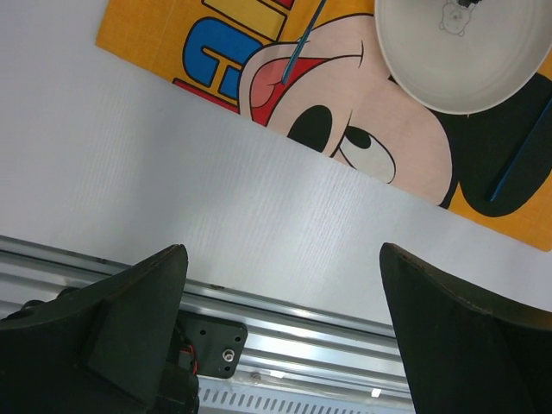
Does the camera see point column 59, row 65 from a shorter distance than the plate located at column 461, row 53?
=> Yep
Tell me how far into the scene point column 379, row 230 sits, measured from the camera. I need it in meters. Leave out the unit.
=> 0.385
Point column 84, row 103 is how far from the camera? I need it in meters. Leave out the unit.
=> 0.297
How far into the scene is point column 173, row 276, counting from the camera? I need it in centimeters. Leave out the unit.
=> 13.1
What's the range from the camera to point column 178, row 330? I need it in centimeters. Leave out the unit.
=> 36.1
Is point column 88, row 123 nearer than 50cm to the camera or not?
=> Yep
